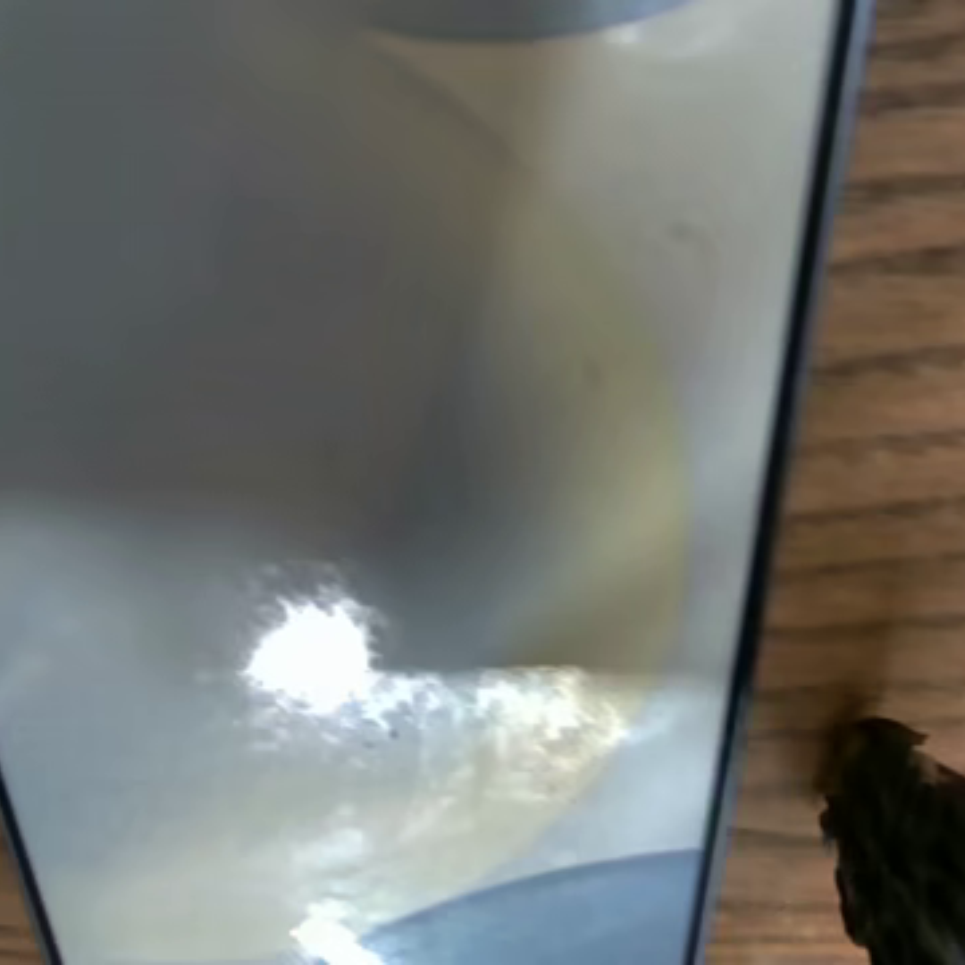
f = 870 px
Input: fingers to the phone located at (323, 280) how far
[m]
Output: Looks like 0.057 meters.
